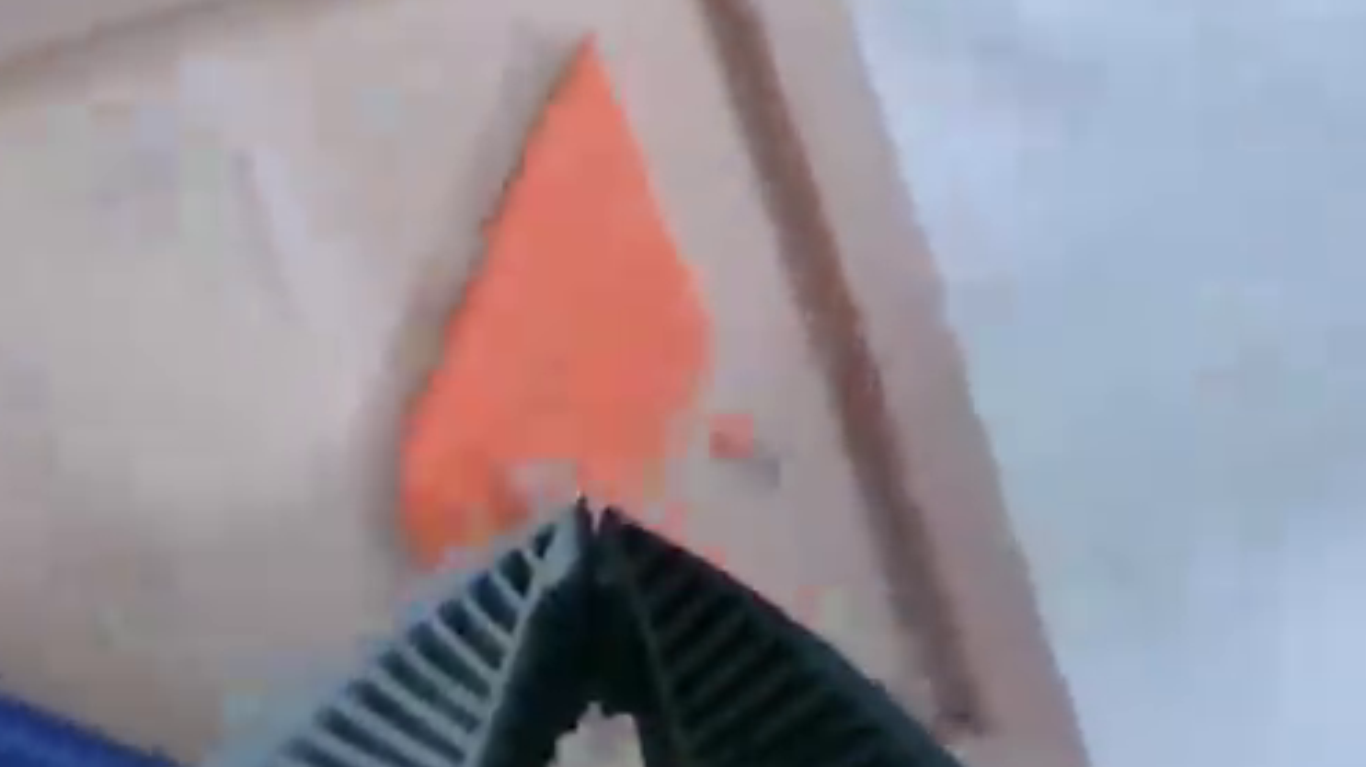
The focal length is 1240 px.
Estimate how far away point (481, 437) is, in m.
0.136
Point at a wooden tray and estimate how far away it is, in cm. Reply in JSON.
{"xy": [142, 175], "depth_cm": 12.9}
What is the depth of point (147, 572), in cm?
13.1
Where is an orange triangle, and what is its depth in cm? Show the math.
Position in the image: (575, 340)
Endpoints: (470, 285), (695, 383)
Apparent span = √((695 - 470)² + (383 - 285)²) = 245 px
Real span ≈ 2.7 cm
Distance from the camera = focal length × real span / apparent span = 1240 × 2.7 / 245 = 13.7 cm
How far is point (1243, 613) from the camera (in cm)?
15.3
